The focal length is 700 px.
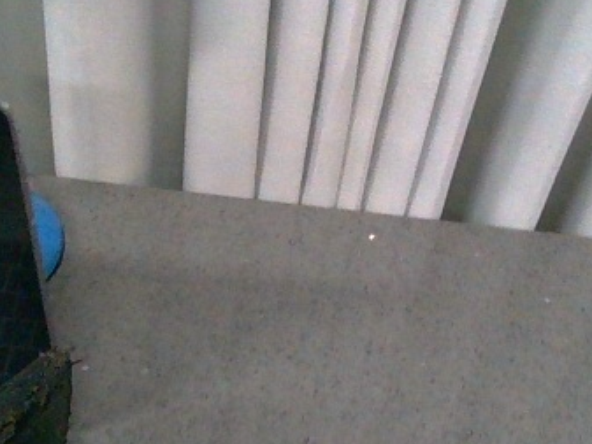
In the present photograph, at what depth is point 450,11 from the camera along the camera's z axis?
1.499 feet

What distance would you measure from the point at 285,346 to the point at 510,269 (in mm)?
200

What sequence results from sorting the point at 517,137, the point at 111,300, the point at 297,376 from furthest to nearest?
the point at 517,137, the point at 111,300, the point at 297,376

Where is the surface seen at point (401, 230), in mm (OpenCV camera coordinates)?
(84, 7, 560)

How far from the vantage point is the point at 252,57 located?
48.3 cm

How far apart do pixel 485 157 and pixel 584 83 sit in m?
0.10

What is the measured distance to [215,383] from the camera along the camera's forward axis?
0.42 meters

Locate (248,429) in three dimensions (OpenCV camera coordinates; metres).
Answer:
(-0.027, 0.116, 0.393)

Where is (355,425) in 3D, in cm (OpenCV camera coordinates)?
(3.4, 11.8, 40.4)

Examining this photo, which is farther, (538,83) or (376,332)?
(538,83)

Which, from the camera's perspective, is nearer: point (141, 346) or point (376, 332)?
point (141, 346)

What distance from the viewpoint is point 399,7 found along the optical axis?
46.0 cm

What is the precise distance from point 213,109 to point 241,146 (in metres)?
0.04

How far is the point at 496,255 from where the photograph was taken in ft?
1.81

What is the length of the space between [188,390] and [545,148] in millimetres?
327

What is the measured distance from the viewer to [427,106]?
507 millimetres

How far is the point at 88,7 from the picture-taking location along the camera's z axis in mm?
468

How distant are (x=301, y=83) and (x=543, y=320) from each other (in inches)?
9.51

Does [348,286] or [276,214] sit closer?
[348,286]

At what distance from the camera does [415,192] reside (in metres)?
0.57

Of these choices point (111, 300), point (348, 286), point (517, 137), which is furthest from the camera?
point (517, 137)

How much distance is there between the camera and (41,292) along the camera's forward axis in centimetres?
29.5

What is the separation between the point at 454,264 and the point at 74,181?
306 mm
